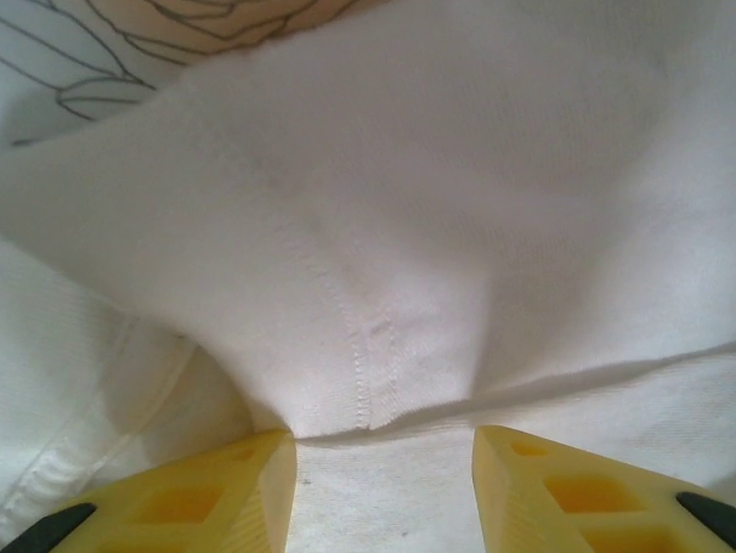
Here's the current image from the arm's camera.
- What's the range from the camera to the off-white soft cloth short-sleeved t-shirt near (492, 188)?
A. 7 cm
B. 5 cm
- A
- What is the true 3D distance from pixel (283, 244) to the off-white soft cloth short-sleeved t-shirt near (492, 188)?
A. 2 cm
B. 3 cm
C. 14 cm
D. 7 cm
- B
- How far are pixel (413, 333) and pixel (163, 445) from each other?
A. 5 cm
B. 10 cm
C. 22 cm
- A
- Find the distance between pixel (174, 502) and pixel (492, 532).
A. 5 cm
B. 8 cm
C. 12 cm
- A
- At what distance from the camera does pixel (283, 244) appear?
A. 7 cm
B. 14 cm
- A
